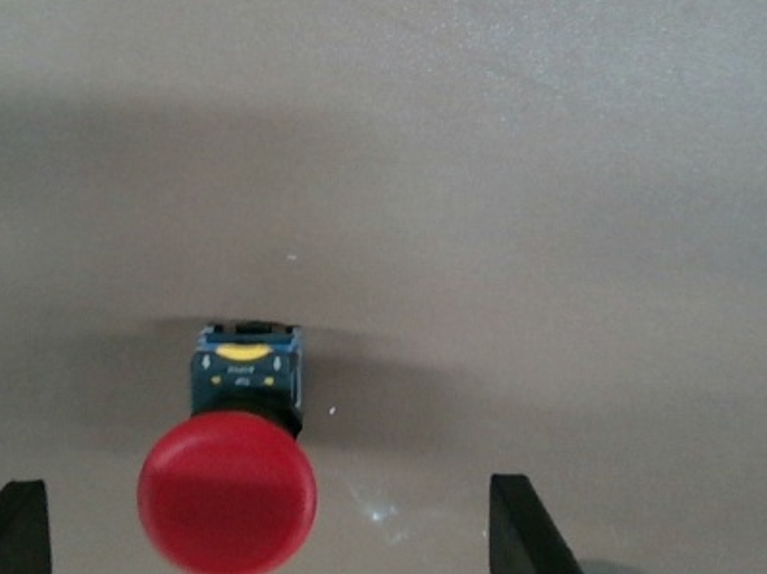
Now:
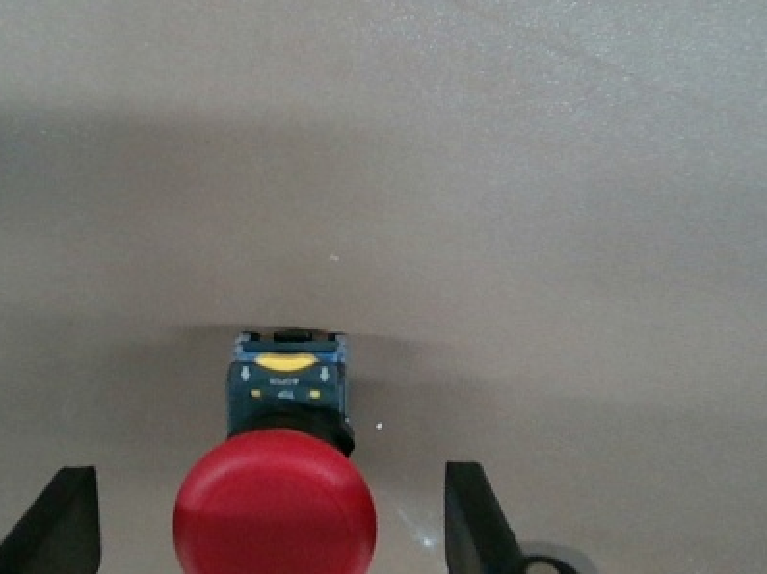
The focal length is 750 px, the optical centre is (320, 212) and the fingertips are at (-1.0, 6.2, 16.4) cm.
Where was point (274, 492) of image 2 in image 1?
[227, 466]
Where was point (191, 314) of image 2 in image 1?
[161, 307]
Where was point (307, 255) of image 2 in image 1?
[268, 254]
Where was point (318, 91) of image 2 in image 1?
[278, 104]
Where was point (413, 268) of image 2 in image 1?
[366, 267]
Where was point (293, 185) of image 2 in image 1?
[256, 190]
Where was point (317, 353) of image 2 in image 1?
[273, 344]
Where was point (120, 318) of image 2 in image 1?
[94, 309]
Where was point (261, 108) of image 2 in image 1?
[225, 119]
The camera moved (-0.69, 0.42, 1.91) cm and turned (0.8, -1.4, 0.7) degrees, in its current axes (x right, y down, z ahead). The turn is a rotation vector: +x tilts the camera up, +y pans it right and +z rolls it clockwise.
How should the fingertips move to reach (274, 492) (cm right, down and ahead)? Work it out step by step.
In image 1: (227, 466)
Lens distortion: small
Without the rotation = (227, 466) rotated by (-0.8, 1.4, -0.7) degrees = (248, 478)
Parallax in x = 248 - 274 = -26 px
Pixels from centre = 248 - 320 = -72 px
Depth = (focal length * move right - pixels from centre * move ahead) / parallax = (750 * (-0.69) - (-72) * 1.91) / (-26) = (-517.5 - (-137.52)) / (-26) = -379.98 / (-26) = 14.6 cm
Right of the camera = (x - centre x) * depth / focal length = (274 - 320) * 14.6 / 750 = -0.9 cm
Down from the camera = (y - centre y) * depth / focal length = (492 - 212) * 14.6 / 750 = 5.5 cm
From the fingertips = (right, down, depth) - fingertips = (-0.9, 5.5, 14.6) - (-1.0, 6.2, 16.4) = (0.1, -0.7, -1.8) cm
Is that point where the fingertips would close? yes
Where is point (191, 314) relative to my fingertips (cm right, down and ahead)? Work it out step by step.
In image 1: (161, 307)
Lens distortion: small, but the point shifts too little to triangulate reliably
Depth: about 21.0 cm
Right of the camera = (x - centre x) * depth / focal length = (191 - 320) * 21.0 / 750 = -3.6 cm
Down from the camera = (y - centre y) * depth / focal length = (314 - 212) * 21.0 / 750 = 2.9 cm
From the fingertips = (right, down, depth) - fingertips = (-3.6, 2.9, 21.0) - (-1.0, 6.2, 16.4) = (-2.6, -3.3, 4.6) cm
Is that point where the fingertips would close? no
